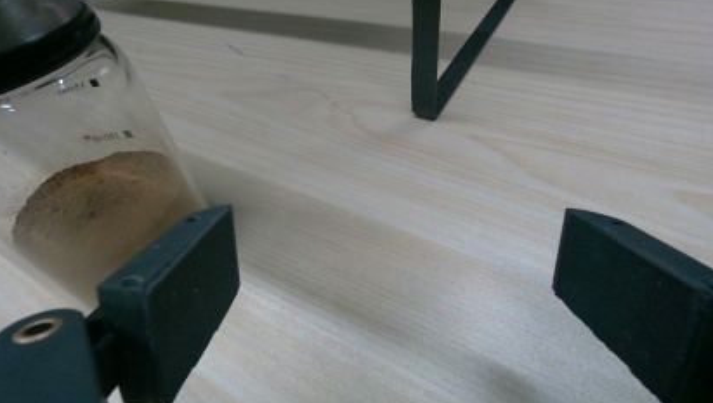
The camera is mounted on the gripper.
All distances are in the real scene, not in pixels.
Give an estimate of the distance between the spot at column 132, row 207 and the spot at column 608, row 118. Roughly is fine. 8 inches.
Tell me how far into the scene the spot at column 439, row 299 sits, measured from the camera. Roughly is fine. 5 inches.
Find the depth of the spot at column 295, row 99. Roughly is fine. 8 inches.
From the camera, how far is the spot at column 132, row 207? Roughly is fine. 4 inches.
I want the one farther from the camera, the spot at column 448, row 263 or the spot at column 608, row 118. The spot at column 608, row 118.
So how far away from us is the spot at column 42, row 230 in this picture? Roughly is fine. 4 inches.
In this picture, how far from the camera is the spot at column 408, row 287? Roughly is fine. 5 inches.
